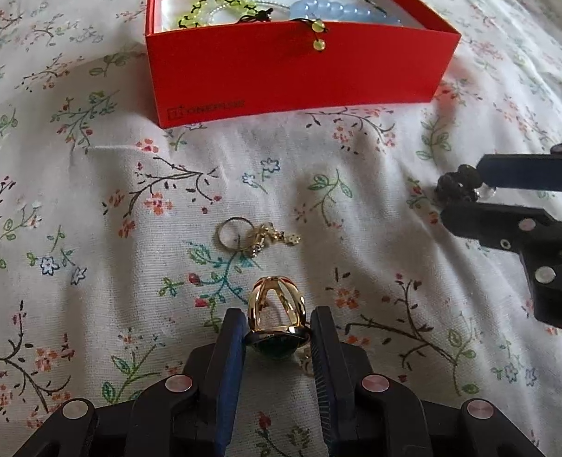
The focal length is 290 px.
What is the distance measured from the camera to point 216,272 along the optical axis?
0.135 metres

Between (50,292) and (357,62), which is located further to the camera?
(357,62)

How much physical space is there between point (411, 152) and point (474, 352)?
115 millimetres

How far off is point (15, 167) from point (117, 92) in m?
0.076

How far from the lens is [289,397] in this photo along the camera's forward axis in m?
0.113

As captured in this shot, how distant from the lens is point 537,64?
0.271m

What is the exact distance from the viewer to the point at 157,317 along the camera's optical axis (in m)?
0.121

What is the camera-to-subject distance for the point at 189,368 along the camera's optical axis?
0.087 meters

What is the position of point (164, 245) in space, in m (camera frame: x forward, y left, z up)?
(0.136, 0.049, -0.007)

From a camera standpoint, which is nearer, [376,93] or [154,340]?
[154,340]

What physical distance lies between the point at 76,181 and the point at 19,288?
0.060 meters

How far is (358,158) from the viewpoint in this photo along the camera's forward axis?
0.173m

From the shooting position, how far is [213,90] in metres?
0.161

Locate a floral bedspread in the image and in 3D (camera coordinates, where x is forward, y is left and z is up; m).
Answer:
[49, 190], at (0.144, 0.118, 0.019)

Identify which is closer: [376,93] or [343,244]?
[343,244]

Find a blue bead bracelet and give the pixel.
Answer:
(341, 11)

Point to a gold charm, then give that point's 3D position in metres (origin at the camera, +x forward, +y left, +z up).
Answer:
(256, 234), at (0.147, 0.011, -0.003)

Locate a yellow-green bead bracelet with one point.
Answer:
(212, 9)

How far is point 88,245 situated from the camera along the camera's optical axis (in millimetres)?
132

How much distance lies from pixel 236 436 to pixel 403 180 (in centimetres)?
14.4

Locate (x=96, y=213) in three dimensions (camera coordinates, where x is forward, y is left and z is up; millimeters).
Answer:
(140, 85, 6)

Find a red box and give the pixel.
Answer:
[295,74]

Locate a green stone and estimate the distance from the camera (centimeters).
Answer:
(276,310), 11.8 centimeters
